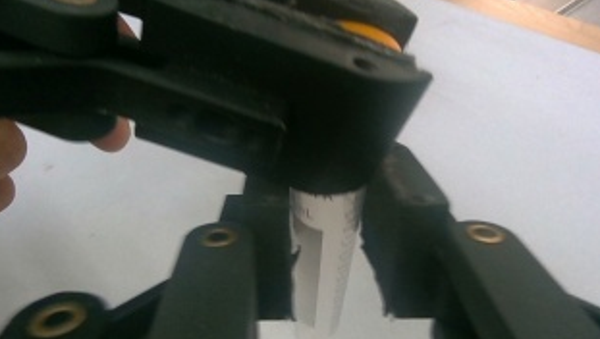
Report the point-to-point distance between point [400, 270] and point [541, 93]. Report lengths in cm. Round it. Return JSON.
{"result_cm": 30}
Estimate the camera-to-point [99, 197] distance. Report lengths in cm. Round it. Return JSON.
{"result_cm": 25}
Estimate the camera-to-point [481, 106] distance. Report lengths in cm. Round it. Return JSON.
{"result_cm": 31}
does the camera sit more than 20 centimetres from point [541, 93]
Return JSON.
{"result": true}
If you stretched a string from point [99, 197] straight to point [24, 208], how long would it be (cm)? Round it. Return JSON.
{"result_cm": 4}
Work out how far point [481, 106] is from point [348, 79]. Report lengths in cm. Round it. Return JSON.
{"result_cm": 27}
